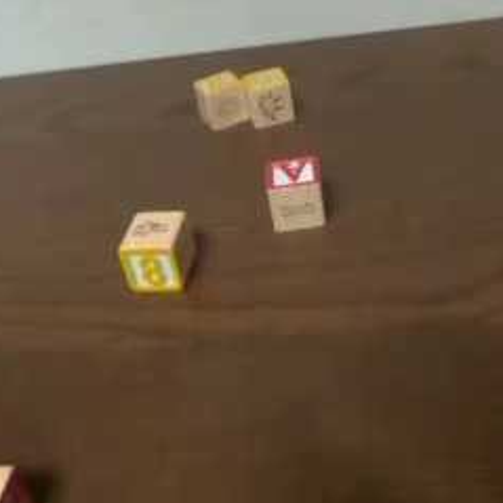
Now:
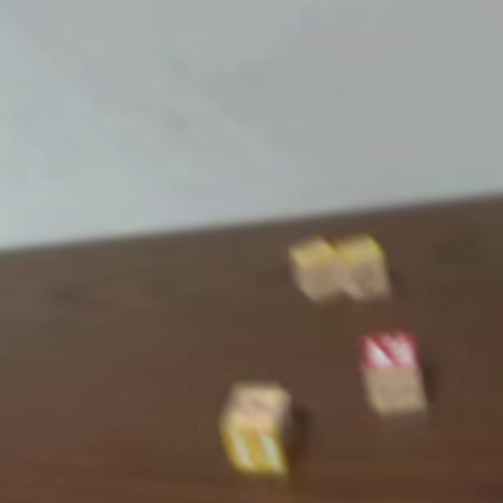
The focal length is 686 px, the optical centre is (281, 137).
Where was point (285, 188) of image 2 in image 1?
[190, 21]
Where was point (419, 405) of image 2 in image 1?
[319, 221]
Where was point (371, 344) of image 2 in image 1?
[274, 167]
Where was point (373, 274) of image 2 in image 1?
[278, 101]
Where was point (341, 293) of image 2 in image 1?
[245, 120]
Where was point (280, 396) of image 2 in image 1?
[178, 217]
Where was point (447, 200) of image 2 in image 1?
[357, 34]
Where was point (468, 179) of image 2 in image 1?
[379, 12]
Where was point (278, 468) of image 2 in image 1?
[174, 284]
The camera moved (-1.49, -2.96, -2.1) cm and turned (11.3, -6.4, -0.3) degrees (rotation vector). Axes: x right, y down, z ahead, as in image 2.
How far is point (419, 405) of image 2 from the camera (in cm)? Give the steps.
In image 1: (319, 221)
Lens distortion: small
Without the rotation = (319, 221) rotated by (-11.3, 6.4, 0.3) degrees = (400, 366)
Parallax in y = 366 - 405 = -39 px
Pixels from centre = 366 - 137 = 229 px
Depth = (focal length · move down - pixels from centre · move ahead) / parallax = (686 · (-2.96) - 229 · (-2.1)) / (-39) = (-2030.56 - (-480.9)) / (-39) = -1549.66 / (-39) = 39.7 cm
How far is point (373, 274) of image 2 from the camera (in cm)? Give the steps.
In image 1: (278, 101)
Lens distortion: small
Without the rotation = (278, 101) rotated by (-11.3, 6.4, 0.3) degrees = (355, 238)
Parallax in y = 238 - 274 = -36 px
Pixels from centre = 238 - 137 = 101 px
Depth = (focal length · move down - pixels from centre · move ahead) / parallax = (686 · (-2.96) - 101 · (-2.1)) / (-36) = (-2030.56 - (-212.1)) / (-36) = -1818.46 / (-36) = 50.5 cm
